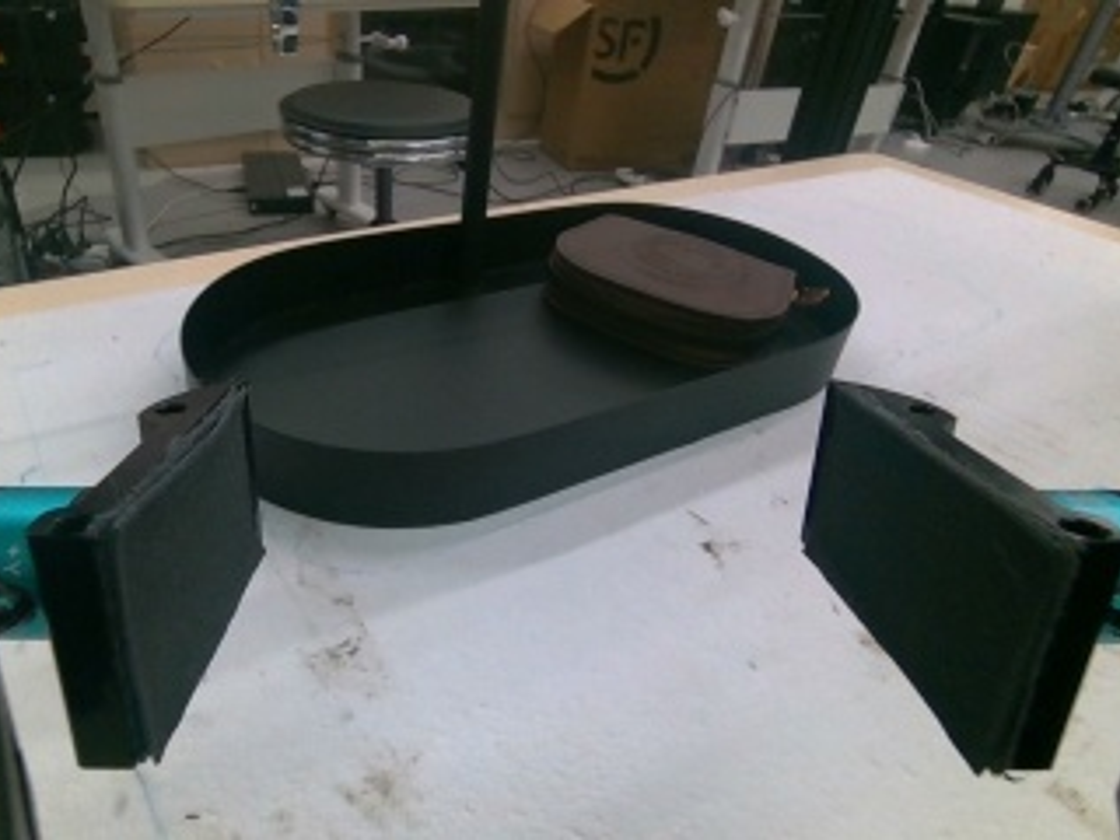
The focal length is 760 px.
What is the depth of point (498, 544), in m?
0.235
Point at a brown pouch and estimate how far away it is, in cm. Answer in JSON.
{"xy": [659, 288], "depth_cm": 32.5}
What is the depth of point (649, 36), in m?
2.358
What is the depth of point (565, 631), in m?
0.209
